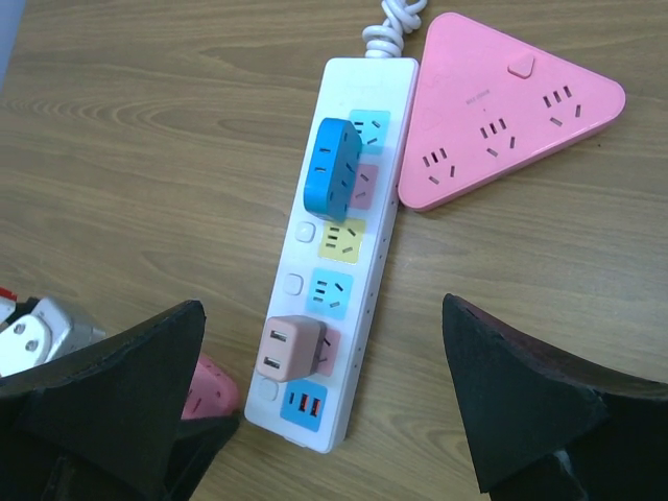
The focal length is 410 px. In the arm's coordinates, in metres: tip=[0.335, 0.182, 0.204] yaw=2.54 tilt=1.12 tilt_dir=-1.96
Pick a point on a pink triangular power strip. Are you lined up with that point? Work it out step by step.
Pink triangular power strip: pixel (499, 103)
Where the gripper would land if lowered vertically: (425, 322)
Error right in the image ≈ 0.065 m
Error up in the image ≈ 0.137 m
Image right, in the arm's axes = (cos(yaw), sin(yaw)) = (cos(2.54), sin(2.54)) = (-0.824, 0.566)
Image up, in the arm's axes = (-sin(yaw), cos(yaw)) = (-0.566, -0.824)
Move = error right × image right + error up × image up = 0.065 × (-0.824, 0.566) + 0.137 × (-0.566, -0.824) = (-0.131, -0.076) m
Target = tip + move = (0.335, 0.182) + (-0.131, -0.076) = (0.204, 0.106) m
Length of the move = √((-0.131)² + (-0.076)²) = 0.151 m
Lined up (within 0.02 m)? 0.151 ≥ 0.02, so no
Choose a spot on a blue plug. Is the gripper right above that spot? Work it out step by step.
Blue plug: pixel (335, 157)
Where the gripper would land if lowered vertically: (425, 322)
Error right in the image ≈ -0.031 m
Error up in the image ≈ 0.099 m
Image right, in the arm's axes = (cos(yaw), sin(yaw)) = (cos(2.54), sin(2.54)) = (-0.824, 0.566)
Image up, in the arm's axes = (-sin(yaw), cos(yaw)) = (-0.566, -0.824)
Move = error right × image right + error up × image up = -0.031 × (-0.824, 0.566) + 0.099 × (-0.566, -0.824) = (-0.030, -0.099) m
Target = tip + move = (0.335, 0.182) + (-0.030, -0.099) = (0.305, 0.083) m
Length of the move = √((-0.030)² + (-0.099)²) = 0.103 m
Lined up (within 0.02 m)? 0.103 ≥ 0.02, so no
